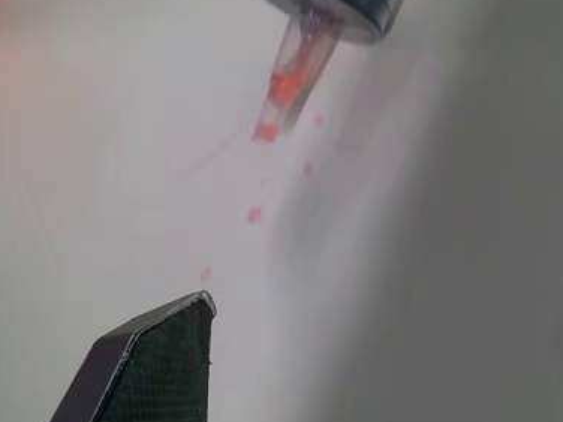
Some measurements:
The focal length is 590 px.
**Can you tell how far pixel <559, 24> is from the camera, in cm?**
14.2cm.

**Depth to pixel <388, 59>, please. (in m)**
0.161m.

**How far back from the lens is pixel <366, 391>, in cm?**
14.9cm.

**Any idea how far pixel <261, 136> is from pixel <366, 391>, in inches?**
3.1in.

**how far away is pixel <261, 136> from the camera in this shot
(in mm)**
176mm.

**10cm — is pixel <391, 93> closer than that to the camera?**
No.

